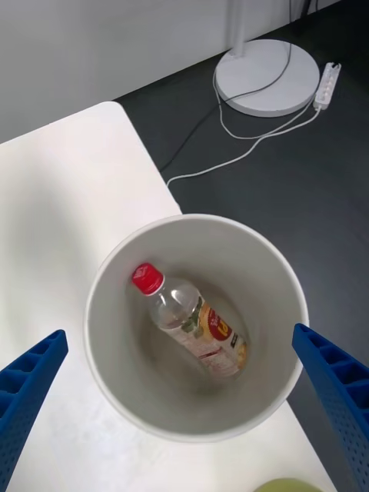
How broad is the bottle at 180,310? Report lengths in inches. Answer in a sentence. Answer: The width of the bottle at 180,310 is 2.4 inches.
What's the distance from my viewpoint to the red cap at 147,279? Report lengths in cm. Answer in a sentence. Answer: From the viewpoint of this photo, the red cap at 147,279 is 34.5 centimeters away.
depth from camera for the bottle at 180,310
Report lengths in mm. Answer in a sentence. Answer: The z-distance from the camera to the bottle at 180,310 is 355 millimeters.
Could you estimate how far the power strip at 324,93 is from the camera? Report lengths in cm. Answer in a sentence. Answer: Along the camera's viewing axis, the power strip at 324,93 is 159.4 centimeters out.
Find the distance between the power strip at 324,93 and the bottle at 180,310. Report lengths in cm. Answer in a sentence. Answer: As the crow flies, the power strip at 324,93 to the bottle at 180,310 is 171.3 centimeters.
